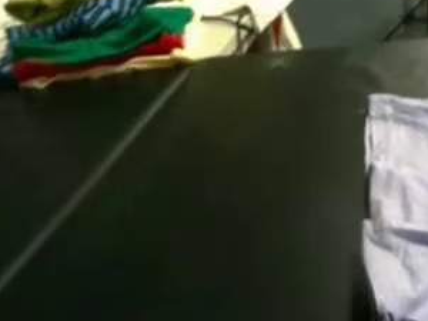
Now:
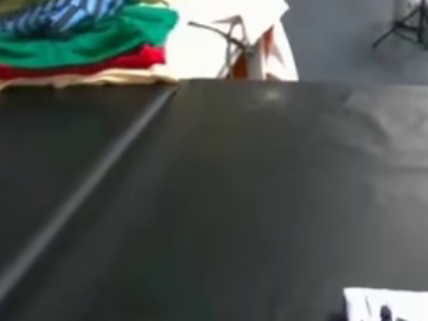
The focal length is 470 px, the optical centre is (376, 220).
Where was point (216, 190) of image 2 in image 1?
[232, 136]
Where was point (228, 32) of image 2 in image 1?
[238, 20]
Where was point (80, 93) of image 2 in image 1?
[113, 82]
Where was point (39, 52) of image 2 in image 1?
[75, 48]
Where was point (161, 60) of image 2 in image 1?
[179, 45]
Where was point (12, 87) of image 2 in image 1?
[56, 83]
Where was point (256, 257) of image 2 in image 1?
[268, 177]
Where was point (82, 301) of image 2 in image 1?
[128, 219]
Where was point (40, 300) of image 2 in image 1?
[96, 221]
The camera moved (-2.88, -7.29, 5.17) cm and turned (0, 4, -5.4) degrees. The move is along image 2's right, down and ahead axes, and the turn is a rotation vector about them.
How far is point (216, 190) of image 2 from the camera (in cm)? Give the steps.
Match in image 1: (232, 136)
Lens distortion: small
Without the rotation = (232, 136) rotated by (0, -4, 5.4) degrees = (204, 119)
Disparity in y = 119 - 190 = -71 px
Pixels from centre = 119 - 220 = -101 px
Depth = (focal length * move down - pixels from centre * move ahead) / disparity = (470 * (-7.29) - (-101) * 5.17) / (-71) = (-3426.3 - (-522.17)) / (-71) = -2904.13 / (-71) = 40.9 cm
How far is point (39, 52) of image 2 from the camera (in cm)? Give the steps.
Match in image 1: (75, 48)
Lens distortion: too large to triangulate
Estimated depth: about 54.6 cm
